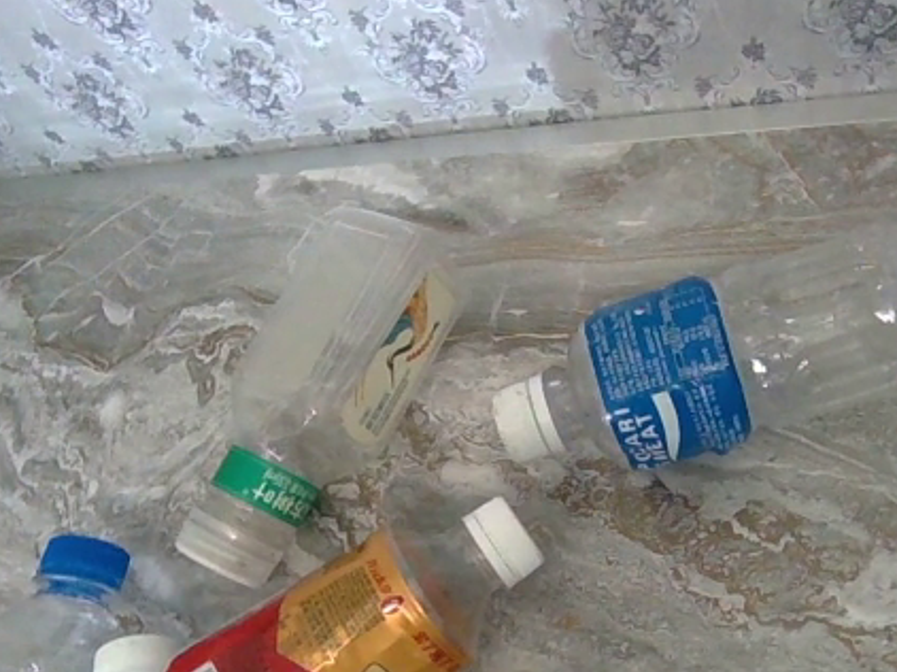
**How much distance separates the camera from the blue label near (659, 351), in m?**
Approximately 0.284 meters.

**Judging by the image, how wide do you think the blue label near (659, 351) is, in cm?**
Roughly 4.5 centimeters.

